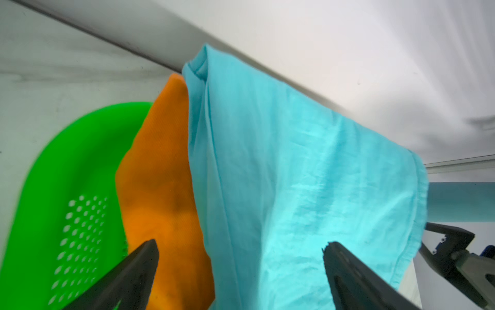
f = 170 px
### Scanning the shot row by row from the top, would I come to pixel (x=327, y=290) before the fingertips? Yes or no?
no

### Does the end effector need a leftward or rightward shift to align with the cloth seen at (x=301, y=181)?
right

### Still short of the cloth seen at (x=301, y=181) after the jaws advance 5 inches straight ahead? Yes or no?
no

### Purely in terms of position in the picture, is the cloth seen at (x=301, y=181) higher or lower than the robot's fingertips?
higher

